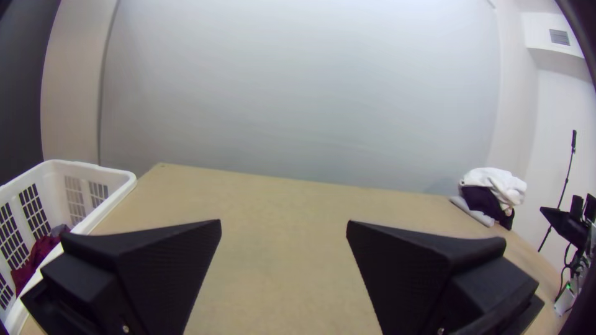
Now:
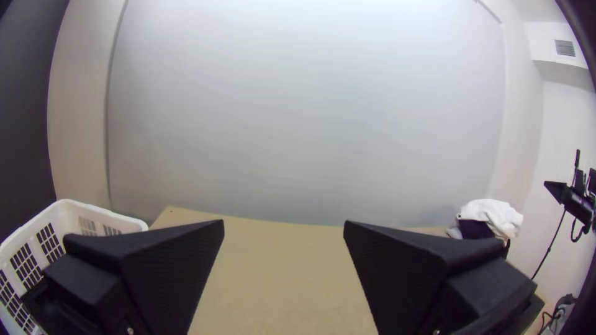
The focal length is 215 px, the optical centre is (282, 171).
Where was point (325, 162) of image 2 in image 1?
[325, 115]
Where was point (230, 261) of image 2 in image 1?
[226, 204]
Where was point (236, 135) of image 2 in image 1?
[234, 86]
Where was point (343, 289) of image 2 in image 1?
hidden
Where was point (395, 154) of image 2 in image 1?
[396, 112]
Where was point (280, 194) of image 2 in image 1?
[279, 148]
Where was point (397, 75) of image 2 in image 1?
[396, 36]
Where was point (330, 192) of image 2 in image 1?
[331, 147]
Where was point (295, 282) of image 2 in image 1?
[301, 225]
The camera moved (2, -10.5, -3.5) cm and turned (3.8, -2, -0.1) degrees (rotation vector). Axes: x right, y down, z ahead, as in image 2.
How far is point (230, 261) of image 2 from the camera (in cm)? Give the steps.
In image 1: (226, 204)
Lens distortion: too large to triangulate
Estimated depth: about 41.9 cm
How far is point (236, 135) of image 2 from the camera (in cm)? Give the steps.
In image 1: (234, 86)
Lens distortion: too large to triangulate
Estimated depth: about 65.5 cm
